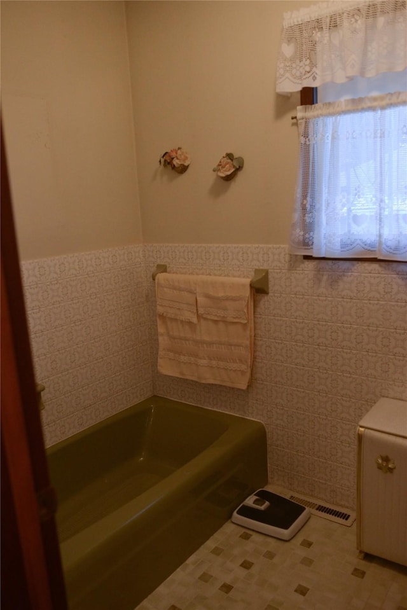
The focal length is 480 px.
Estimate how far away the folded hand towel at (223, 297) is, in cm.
242.6
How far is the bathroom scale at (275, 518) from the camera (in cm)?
225.8
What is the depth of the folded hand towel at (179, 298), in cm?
258.4
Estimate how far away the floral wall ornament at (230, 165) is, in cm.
233.2
